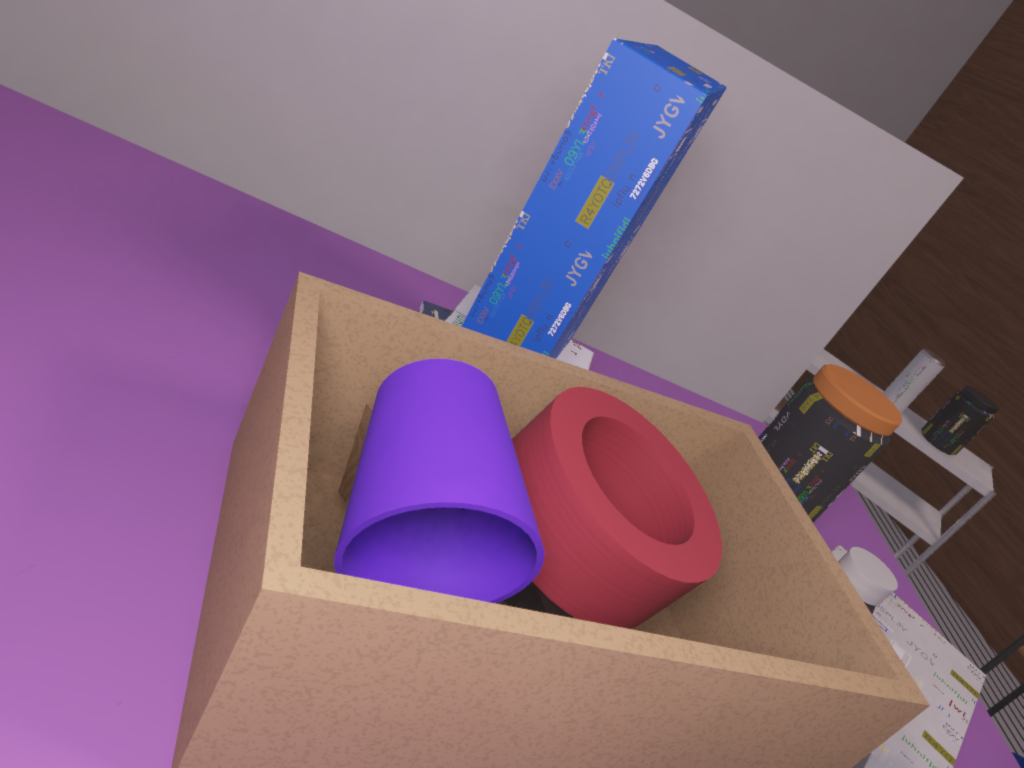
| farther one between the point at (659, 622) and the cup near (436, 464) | the point at (659, 622) |
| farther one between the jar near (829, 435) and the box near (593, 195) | the jar |
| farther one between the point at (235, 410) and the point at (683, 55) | the point at (683, 55) |
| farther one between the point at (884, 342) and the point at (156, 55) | the point at (884, 342) |
